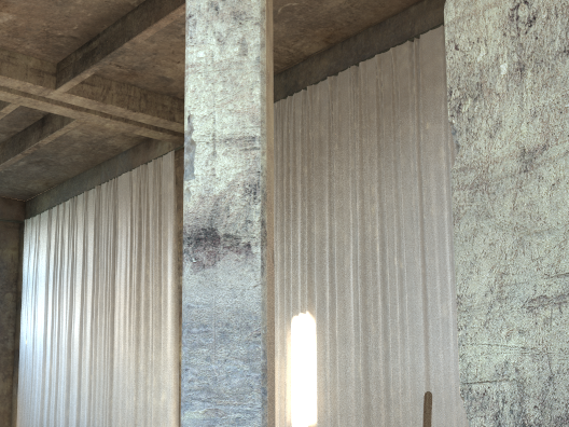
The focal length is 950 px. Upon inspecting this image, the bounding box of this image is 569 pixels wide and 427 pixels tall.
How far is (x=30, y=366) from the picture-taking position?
2523 cm

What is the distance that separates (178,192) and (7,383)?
29.7 feet

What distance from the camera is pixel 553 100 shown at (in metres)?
3.38

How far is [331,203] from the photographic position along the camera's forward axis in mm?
16870

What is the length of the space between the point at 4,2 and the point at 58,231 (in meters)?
9.93

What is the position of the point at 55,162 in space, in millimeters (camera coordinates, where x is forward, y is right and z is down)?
(24091, -5798, -1279)

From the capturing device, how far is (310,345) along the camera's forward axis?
1663 centimetres

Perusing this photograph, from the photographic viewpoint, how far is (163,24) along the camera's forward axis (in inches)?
618

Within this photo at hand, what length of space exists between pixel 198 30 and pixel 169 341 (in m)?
16.8

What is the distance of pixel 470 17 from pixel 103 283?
19.9 metres

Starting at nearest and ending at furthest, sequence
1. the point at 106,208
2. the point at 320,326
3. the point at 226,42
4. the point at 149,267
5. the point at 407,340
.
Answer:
the point at 226,42 → the point at 407,340 → the point at 320,326 → the point at 149,267 → the point at 106,208

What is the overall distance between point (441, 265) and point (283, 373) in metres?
4.06

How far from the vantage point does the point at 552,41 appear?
3.43 m

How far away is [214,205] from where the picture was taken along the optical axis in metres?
3.67

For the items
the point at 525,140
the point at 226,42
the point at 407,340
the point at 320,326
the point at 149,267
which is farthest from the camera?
the point at 149,267

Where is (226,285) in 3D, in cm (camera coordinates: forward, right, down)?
(359, -22, 27)

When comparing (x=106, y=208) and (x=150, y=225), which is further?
(x=106, y=208)

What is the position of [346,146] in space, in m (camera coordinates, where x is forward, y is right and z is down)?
(16.80, 1.09, -1.17)

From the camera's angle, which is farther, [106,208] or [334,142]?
[106,208]

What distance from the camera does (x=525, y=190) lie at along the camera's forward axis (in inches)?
134

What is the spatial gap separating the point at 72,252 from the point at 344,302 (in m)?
10.4

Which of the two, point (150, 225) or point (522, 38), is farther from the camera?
point (150, 225)

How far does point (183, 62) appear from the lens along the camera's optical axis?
18.4 meters
